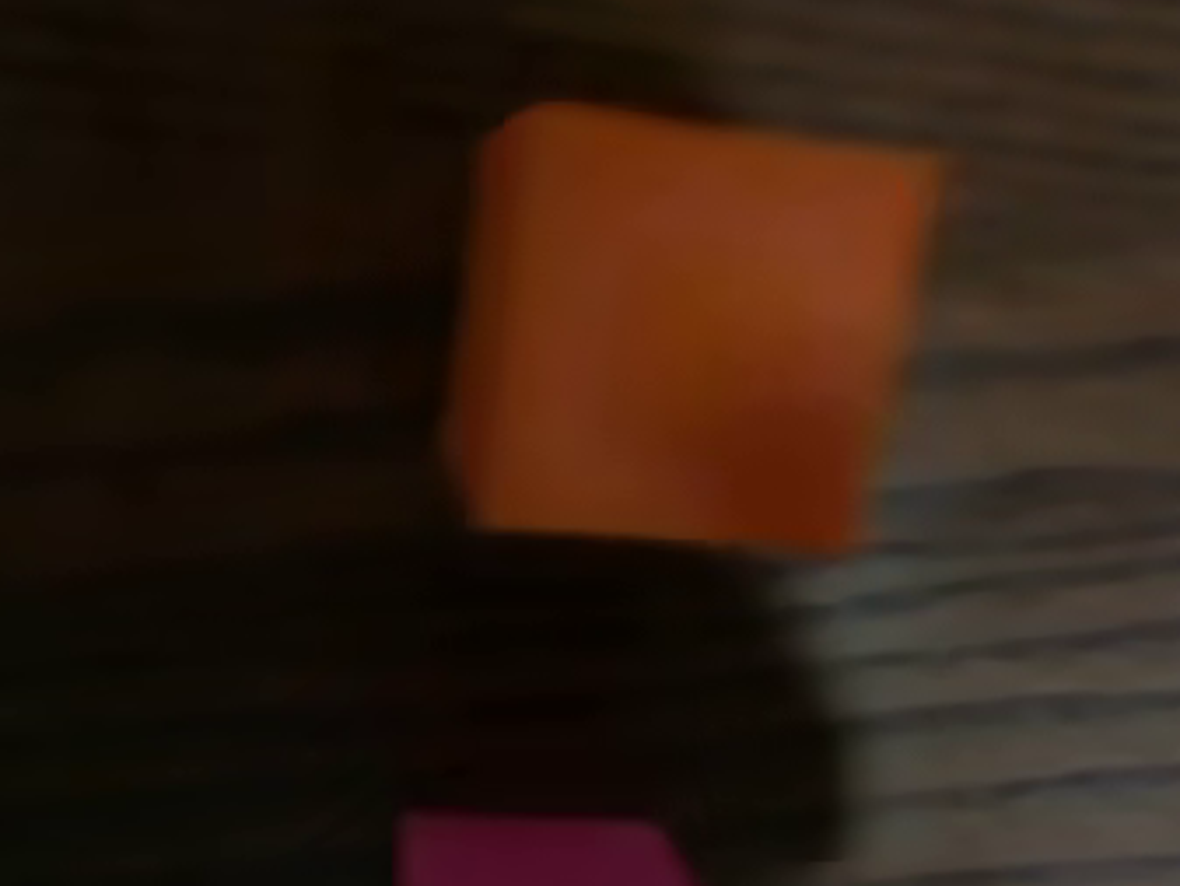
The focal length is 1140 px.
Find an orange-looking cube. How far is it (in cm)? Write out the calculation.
Location: (695, 250)
Edges: (657, 538), (716, 128)
Size in the image = √((716 − 657)² + (538 − 128)²) = 414 px
True size ≈ 2.5 cm
Distance from the camera = focal length × true size ÷ size in the image = 1140 × 2.5 ÷ 414 = 6.9 cm
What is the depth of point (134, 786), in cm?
10.6
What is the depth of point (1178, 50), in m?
0.096
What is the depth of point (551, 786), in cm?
11.1
